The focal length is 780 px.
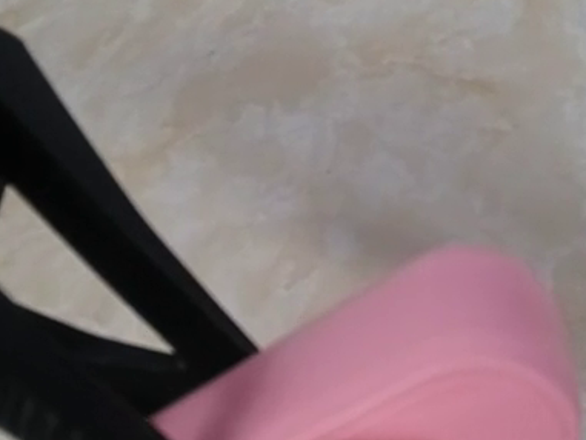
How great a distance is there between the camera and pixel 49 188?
12.5cm

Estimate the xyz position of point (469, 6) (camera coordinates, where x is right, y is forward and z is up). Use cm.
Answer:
(7.6, 33.2, 9.3)

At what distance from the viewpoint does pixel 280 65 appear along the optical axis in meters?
0.360

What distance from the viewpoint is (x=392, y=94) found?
32.3 centimetres

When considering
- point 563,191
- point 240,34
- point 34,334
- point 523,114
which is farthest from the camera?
point 240,34

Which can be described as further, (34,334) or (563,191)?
(563,191)

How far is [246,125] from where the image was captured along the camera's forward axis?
1.143 ft

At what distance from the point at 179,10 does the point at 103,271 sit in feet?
1.019

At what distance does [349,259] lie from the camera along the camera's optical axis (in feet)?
0.956

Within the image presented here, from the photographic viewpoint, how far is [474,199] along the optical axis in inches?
11.13

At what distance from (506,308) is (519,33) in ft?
0.794

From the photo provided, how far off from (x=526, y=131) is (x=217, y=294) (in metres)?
0.135

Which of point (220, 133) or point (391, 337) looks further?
point (220, 133)

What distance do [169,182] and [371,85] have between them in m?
0.099

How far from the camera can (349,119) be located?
1.070ft

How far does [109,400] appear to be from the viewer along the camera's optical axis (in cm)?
9.8

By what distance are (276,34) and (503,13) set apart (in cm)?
10.9

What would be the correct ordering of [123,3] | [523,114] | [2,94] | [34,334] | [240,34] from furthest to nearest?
1. [123,3]
2. [240,34]
3. [523,114]
4. [2,94]
5. [34,334]

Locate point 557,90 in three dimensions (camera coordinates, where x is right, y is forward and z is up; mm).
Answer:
(102, 292, 51)

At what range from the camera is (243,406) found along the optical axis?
0.368 feet

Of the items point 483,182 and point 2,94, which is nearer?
point 2,94

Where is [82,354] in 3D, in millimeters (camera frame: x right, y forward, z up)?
(-38, 139, -24)
